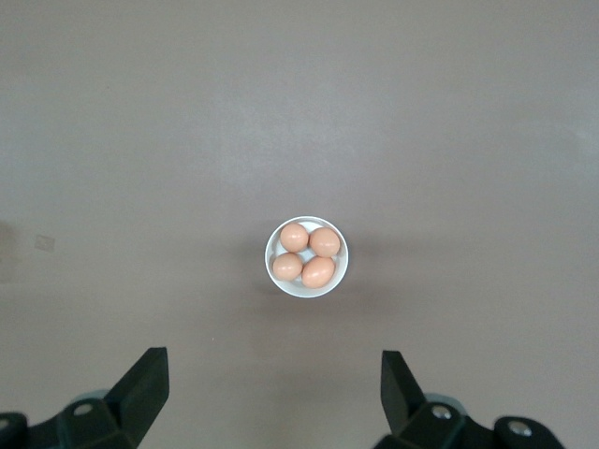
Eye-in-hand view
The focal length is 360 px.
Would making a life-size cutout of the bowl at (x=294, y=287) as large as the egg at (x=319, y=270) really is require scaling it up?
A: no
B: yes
A
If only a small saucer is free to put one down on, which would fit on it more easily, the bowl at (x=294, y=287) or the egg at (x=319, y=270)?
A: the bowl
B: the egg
B
